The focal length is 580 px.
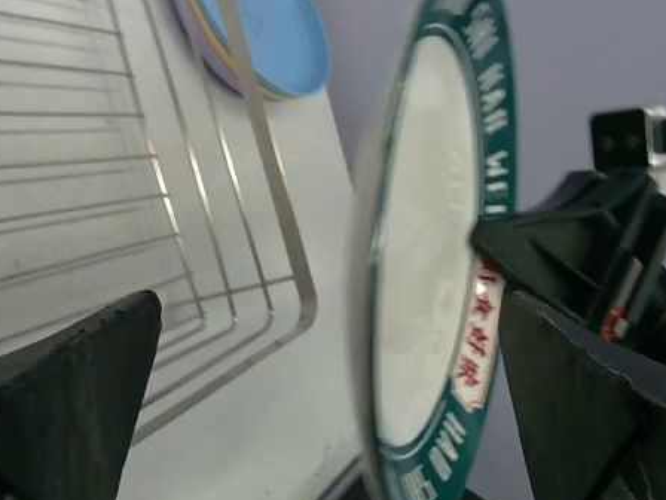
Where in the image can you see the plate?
(428, 250)

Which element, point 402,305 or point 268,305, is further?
point 268,305

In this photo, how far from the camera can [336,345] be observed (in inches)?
24.55

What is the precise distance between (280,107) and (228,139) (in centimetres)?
10.8

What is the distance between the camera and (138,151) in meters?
0.436

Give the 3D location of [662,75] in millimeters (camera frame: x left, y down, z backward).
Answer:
(-363, -192, -616)

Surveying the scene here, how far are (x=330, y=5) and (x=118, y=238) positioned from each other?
20.02 inches

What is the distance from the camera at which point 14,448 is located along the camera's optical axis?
8.9 centimetres

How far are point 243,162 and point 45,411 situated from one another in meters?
0.460

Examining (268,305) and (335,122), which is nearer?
(268,305)

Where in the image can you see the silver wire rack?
[20,101]

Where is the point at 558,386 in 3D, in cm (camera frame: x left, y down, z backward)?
(-4.4, 2.6, -11.1)

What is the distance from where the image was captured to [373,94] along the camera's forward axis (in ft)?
2.512

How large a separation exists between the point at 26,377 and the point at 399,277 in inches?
5.96

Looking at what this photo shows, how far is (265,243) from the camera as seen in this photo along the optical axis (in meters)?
0.550

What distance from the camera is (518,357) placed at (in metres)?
0.134

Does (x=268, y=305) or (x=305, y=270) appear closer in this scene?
(x=305, y=270)

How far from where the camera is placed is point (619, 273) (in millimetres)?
293

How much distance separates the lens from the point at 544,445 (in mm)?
117
